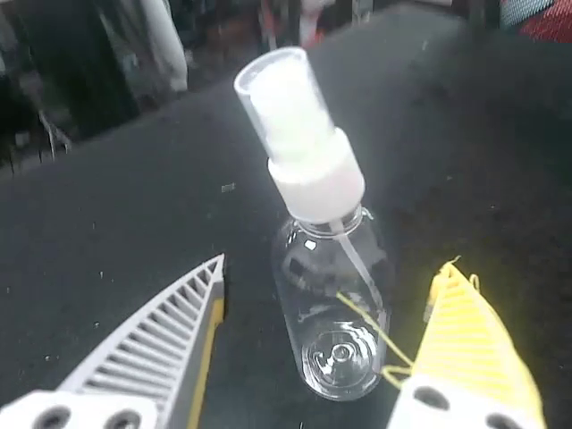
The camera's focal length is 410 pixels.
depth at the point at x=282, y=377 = 19.8 centimetres
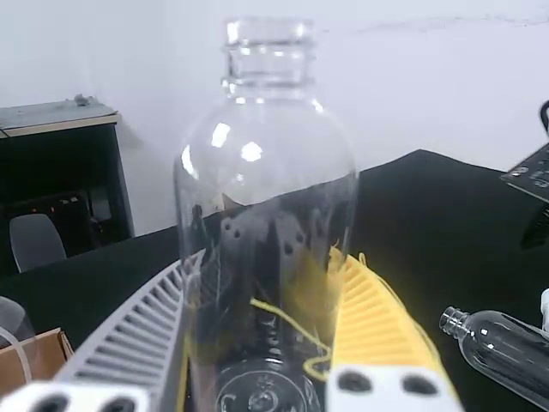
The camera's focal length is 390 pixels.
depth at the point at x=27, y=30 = 101.1 centimetres
